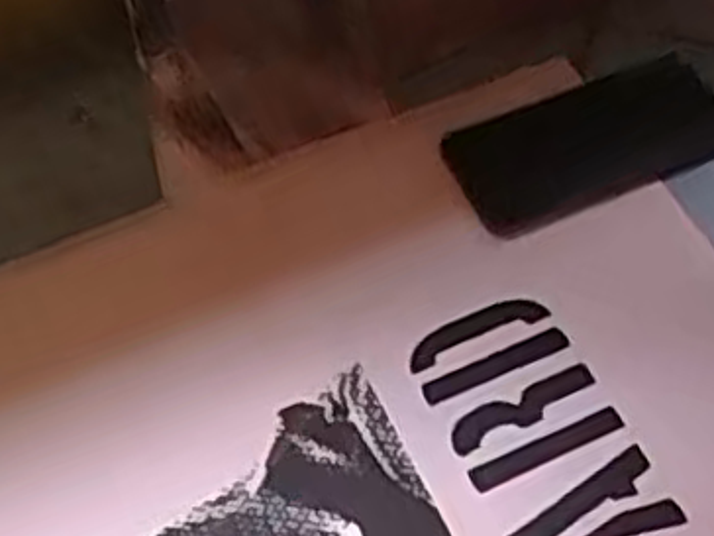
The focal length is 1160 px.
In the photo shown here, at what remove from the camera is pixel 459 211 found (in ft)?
2.071

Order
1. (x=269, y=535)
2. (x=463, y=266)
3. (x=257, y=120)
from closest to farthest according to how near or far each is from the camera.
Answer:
(x=269, y=535)
(x=463, y=266)
(x=257, y=120)

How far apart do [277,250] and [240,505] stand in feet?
0.476

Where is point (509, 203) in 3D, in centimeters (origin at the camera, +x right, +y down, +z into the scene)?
(8.3, -3.5, 63.3)

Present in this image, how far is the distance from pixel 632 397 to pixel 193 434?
0.230m

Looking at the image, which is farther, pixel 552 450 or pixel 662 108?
pixel 662 108

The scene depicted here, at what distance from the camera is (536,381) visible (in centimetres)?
58.1

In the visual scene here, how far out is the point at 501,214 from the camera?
2.066ft

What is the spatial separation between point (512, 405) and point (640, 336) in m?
0.077

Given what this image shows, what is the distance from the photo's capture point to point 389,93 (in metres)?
0.709

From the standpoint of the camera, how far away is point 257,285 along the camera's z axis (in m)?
0.622

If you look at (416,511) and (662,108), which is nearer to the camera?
(416,511)

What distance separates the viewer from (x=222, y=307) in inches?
24.42

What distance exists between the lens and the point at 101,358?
0.622m

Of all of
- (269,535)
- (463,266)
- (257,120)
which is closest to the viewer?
(269,535)

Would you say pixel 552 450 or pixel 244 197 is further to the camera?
pixel 244 197

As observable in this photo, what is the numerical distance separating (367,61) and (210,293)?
0.178 metres

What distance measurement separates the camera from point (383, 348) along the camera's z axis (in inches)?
23.44

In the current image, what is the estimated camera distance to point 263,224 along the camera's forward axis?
2.075 feet

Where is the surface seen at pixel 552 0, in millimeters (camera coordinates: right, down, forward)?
(117, -160, 703)

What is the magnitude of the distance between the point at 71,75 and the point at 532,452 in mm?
358

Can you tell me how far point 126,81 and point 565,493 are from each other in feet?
1.203

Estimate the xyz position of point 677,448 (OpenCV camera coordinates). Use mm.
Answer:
(153, 86, 556)
